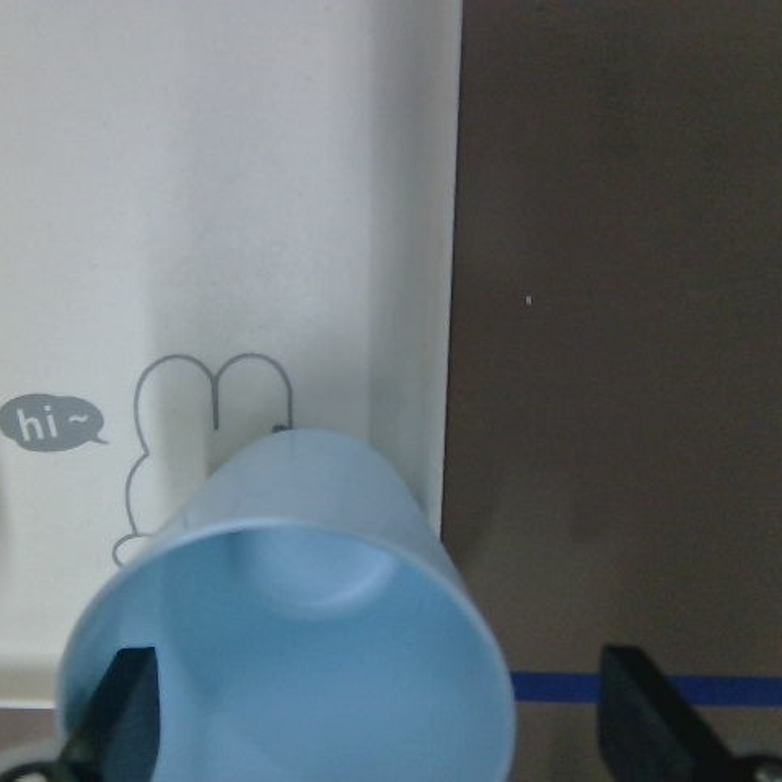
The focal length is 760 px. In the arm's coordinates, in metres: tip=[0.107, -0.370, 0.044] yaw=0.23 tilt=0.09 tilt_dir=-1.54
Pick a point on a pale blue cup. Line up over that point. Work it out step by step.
Pale blue cup: at (292, 636)
Spot straight below the gripper: (378, 573)
Gap right in the picture ≈ -0.024 m
Gap up in the picture ≈ -0.013 m
Picture right, in the arm's axes = (cos(yaw), sin(yaw)) = (cos(0.23), sin(0.23)) = (0.974, 0.228)
Picture up, in the arm's axes = (-sin(yaw), cos(yaw)) = (-0.228, 0.974)
Move = gap right × picture right + gap up × picture up = -0.024 × (0.974, 0.228) + (-0.013) × (-0.228, 0.974) = (-0.020, -0.018) m
New position = tip + move = (0.107, -0.370) + (-0.020, -0.018) = (0.087, -0.388) m
Distance to move = √((-0.020)² + (-0.018)²) = 0.027 m
Already lined up (within 0.02 m)? 0.027 ≥ 0.02, so no
